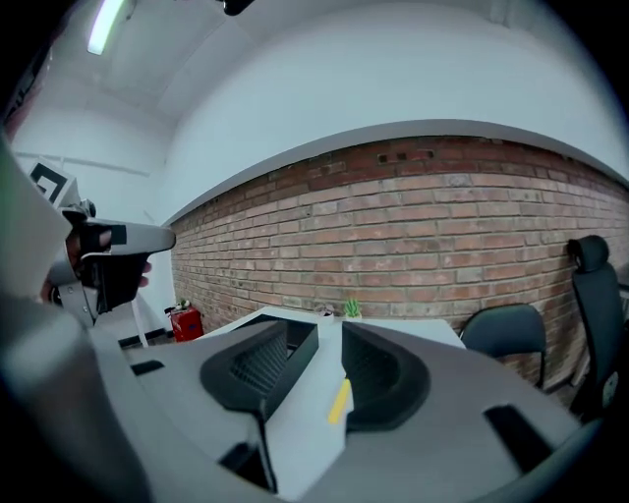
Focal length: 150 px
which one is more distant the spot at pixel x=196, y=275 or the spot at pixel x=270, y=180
The spot at pixel x=196, y=275.
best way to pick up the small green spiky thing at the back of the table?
Grip it gently and low down, near its base, so the spiky top doesn't get bent or crushed.
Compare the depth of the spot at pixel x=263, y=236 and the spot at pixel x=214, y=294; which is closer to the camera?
The spot at pixel x=263, y=236.
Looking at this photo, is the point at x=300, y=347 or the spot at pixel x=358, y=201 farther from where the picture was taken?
The spot at pixel x=358, y=201.
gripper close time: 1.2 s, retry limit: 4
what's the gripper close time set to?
1.2 s
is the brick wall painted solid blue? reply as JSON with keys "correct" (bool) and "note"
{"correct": false, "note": "The bricks are reddish-brown, not blue."}
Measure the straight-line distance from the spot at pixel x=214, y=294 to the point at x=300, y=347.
37.9 in.
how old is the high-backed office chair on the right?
Can't tell its age from the photo.
